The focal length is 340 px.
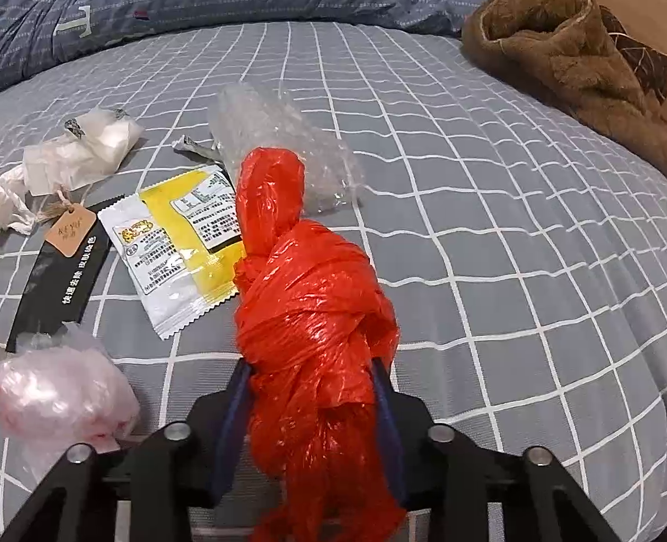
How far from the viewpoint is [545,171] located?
0.265 metres

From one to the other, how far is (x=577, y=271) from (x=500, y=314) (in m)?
0.087

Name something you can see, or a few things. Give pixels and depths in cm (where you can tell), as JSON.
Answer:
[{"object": "brown fleece garment", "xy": [569, 54]}, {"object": "knotted red plastic bag", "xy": [309, 324], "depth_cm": 10.5}, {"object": "tagged white bag", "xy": [79, 153], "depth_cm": 19.5}, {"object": "black wrapper strip", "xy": [58, 278], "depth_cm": 15.9}, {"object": "yellow-white sachet", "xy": [178, 252], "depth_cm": 16.1}]

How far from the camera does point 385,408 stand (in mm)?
88

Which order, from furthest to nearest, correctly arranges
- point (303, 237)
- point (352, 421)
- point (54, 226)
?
1. point (54, 226)
2. point (303, 237)
3. point (352, 421)

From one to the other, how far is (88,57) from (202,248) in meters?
0.822

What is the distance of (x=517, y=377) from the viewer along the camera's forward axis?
147 millimetres

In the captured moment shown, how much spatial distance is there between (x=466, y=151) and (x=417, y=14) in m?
0.594

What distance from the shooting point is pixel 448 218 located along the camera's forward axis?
0.212 metres

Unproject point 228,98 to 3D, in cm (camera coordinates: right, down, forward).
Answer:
(-7.9, -13.5, 23.0)

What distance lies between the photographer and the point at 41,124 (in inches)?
12.22

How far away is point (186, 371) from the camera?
134mm

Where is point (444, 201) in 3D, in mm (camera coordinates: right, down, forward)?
(76, -48, 222)

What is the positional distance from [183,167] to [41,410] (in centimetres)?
19.7

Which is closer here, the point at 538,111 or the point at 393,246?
the point at 393,246

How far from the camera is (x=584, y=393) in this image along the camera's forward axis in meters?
0.140

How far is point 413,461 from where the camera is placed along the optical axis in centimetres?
6.8

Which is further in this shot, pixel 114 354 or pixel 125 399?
pixel 114 354
